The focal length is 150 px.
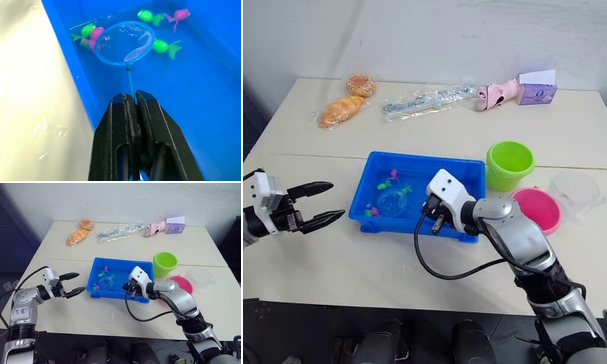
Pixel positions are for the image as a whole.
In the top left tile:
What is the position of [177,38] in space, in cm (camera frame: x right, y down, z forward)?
(8.0, -7.1, 20.5)

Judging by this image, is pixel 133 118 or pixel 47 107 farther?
pixel 47 107

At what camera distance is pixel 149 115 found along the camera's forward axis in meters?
0.065

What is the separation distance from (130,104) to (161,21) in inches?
7.62

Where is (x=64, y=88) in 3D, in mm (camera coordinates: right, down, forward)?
(-82, -1, 213)

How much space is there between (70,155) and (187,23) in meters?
0.240

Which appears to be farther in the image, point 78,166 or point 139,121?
point 78,166

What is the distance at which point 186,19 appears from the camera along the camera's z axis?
0.218 metres

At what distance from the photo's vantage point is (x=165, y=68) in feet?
0.610

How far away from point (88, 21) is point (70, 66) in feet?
0.427

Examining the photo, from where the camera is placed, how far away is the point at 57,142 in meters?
0.181

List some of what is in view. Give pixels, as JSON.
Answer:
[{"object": "net", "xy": [125, 42]}]

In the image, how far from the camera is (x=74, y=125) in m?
0.189

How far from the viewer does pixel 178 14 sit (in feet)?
0.690

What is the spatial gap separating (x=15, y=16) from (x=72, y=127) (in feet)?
0.929

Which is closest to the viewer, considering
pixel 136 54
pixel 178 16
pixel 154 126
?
pixel 154 126

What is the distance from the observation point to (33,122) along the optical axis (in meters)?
0.196

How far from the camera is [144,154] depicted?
6.3cm
